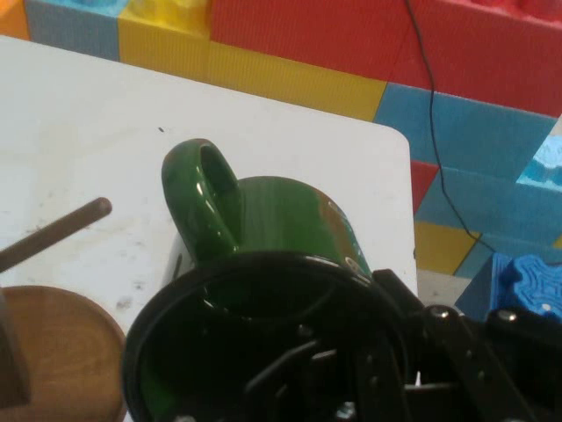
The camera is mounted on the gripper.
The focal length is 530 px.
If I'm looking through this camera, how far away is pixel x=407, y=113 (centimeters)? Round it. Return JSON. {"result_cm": 92}
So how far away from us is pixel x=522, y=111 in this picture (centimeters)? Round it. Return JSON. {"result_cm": 90}
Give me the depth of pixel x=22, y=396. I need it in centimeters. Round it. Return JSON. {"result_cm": 32}
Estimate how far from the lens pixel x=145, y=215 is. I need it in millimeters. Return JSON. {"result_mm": 468}
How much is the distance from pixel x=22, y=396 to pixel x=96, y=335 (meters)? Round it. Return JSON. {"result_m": 0.06}
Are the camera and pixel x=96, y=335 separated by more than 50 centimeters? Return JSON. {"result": false}
